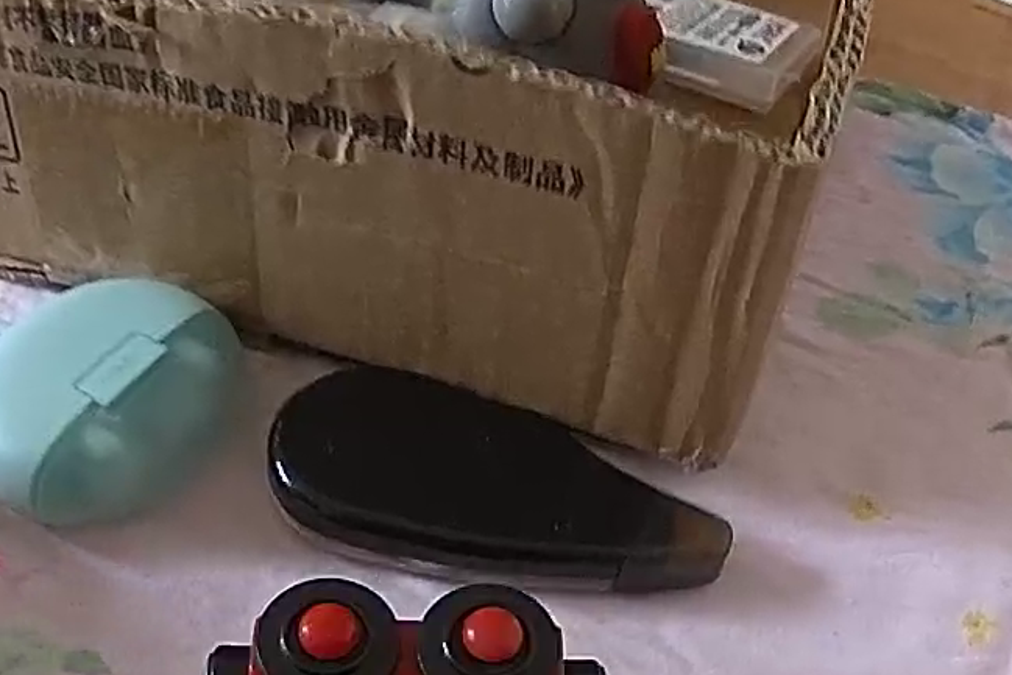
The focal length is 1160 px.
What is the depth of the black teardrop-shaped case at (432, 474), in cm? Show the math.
Real span: about 8.6 cm
Endpoints: (271, 437), (731, 543)
Apparent span = sqrt((731 - 271)^2 + (543 - 437)^2) = 472 px
Depth = focal length * real span / apparent span = 1160 * 8.6 / 472 = 21.1 cm
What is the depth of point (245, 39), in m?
0.18
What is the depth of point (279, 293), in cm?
22.5
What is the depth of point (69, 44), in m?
0.20
